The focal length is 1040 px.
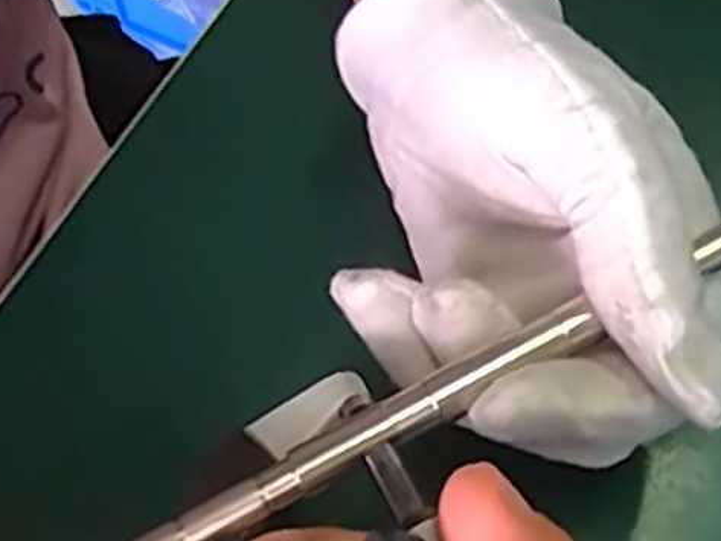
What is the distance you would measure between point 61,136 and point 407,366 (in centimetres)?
22.7

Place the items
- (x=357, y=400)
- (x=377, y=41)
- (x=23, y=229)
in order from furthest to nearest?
(x=23, y=229) > (x=377, y=41) > (x=357, y=400)

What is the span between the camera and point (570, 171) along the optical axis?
0.190 meters

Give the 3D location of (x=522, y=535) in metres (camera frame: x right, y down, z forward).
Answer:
(0.025, 0.040, 0.158)

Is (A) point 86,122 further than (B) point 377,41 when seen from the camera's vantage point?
Yes

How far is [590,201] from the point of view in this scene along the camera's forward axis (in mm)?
186

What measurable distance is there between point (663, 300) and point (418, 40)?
81 millimetres

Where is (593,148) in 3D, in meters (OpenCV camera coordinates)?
(0.042, -0.022, 0.187)

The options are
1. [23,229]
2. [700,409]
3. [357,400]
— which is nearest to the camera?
[700,409]

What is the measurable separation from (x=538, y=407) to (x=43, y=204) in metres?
0.252

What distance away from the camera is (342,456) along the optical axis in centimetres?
19.0

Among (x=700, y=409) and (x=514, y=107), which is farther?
(x=514, y=107)

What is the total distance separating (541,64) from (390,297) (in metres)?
0.054

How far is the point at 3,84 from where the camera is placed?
0.363m

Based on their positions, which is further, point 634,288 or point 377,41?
point 377,41

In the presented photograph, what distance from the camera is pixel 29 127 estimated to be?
0.378 meters

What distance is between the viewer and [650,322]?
0.177 m

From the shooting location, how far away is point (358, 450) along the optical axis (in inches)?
7.47

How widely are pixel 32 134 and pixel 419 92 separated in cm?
20.6

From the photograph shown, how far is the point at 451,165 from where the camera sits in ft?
0.719

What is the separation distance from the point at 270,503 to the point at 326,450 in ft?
0.044

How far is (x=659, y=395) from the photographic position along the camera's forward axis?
184 millimetres

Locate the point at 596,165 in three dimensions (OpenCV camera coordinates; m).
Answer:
(0.043, -0.019, 0.186)
